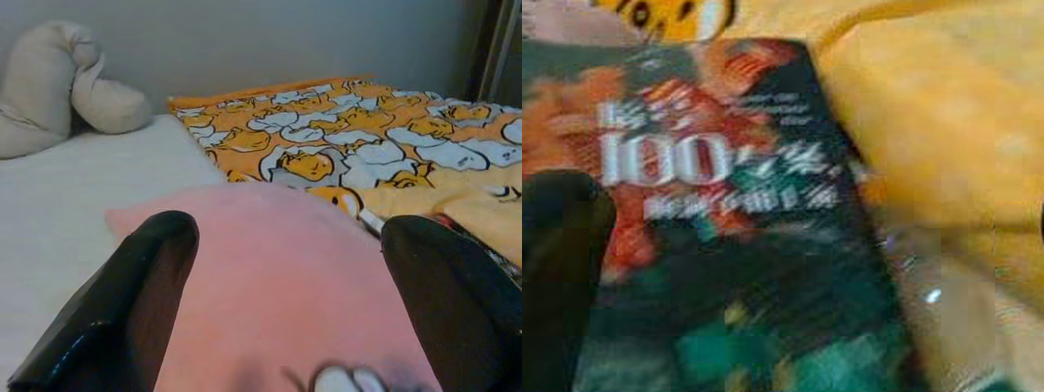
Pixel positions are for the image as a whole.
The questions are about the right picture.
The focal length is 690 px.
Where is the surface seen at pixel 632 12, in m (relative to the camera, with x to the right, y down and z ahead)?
(-0.099, -0.119, 0.441)

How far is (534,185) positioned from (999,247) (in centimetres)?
17.8

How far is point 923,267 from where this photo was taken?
0.237m

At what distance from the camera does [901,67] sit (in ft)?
0.938

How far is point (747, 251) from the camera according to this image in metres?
0.213

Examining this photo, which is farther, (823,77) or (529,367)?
(823,77)

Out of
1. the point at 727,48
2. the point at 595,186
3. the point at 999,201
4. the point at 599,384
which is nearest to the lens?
the point at 595,186

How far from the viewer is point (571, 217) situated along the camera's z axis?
3.46 inches

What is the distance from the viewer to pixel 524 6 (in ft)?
1.042

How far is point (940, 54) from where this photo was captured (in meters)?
0.284

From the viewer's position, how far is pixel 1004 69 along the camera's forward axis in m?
0.268

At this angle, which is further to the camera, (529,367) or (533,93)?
(533,93)

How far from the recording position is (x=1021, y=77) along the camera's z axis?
0.263 meters

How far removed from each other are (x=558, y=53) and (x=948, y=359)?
18.0 centimetres

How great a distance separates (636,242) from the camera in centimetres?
20.9

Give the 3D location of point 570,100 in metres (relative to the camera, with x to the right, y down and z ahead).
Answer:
(-0.077, -0.034, 0.245)

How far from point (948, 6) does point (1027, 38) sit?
0.171 feet

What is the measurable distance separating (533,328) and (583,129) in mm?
173

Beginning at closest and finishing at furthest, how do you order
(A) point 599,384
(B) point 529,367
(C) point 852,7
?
1. (B) point 529,367
2. (A) point 599,384
3. (C) point 852,7

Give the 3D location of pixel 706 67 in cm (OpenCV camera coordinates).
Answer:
(-3.1, -5.1, 27.1)

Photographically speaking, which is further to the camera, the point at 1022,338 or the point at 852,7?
the point at 852,7

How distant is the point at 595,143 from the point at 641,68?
47 mm
